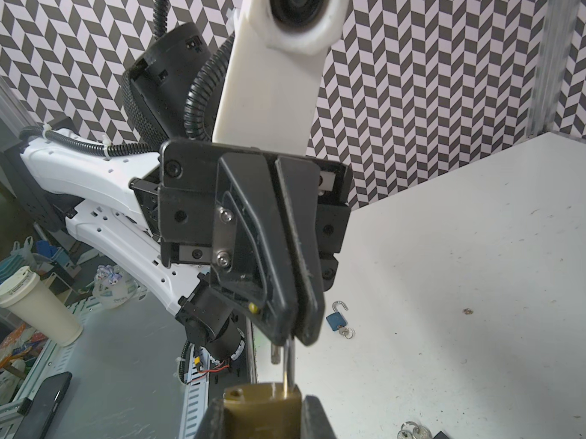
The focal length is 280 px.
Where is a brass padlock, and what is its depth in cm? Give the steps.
Location: (261, 406)
Opposite edges: (225, 412), (300, 410)
Size in the image = √((300 − 225)² + (412 − 410)²) = 75 px
True size ≈ 2.1 cm
Depth = focal length × true size ÷ size in the image = 280 × 2.1 ÷ 75 = 7.8 cm
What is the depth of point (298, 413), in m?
0.080
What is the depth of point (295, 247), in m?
0.091
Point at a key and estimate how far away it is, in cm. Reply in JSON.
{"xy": [404, 437], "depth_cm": 32.6}
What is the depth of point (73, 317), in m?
0.700
